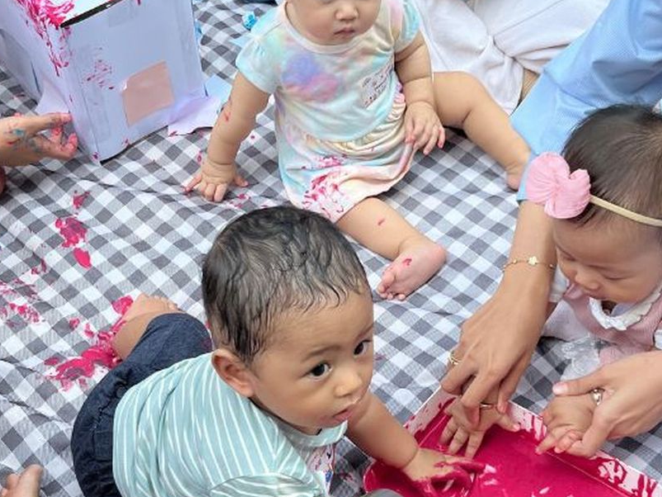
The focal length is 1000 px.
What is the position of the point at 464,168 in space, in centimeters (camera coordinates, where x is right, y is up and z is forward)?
(22, 14, 167)

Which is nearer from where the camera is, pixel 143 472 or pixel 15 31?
pixel 143 472

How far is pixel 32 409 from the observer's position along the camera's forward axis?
4.37ft

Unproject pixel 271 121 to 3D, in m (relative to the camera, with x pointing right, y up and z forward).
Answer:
(-0.11, 0.22, 1.77)

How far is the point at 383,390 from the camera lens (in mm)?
1348

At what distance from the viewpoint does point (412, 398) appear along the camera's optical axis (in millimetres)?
1338

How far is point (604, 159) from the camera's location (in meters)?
1.11

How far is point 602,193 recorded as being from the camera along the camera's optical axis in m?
1.11

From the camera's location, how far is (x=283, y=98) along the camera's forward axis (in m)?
1.59

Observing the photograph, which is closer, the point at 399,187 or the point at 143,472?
the point at 143,472

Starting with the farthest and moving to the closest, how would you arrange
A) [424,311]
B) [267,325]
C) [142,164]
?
[142,164] → [424,311] → [267,325]

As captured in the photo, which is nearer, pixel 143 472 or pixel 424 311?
pixel 143 472

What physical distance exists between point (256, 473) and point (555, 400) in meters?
0.42

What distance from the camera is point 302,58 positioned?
4.96 feet

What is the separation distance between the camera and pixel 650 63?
1313 millimetres

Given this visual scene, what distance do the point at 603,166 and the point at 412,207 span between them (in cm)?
53

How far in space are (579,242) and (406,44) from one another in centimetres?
60

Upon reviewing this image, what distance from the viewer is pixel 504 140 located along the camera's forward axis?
162 centimetres

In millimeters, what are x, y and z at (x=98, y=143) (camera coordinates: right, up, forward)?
(-388, 175, 1668)

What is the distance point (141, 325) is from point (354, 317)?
1.70 feet

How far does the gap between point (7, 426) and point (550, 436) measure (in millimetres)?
695

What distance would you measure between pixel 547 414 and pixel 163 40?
88 cm

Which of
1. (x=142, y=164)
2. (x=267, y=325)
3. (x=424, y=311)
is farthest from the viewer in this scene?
(x=142, y=164)
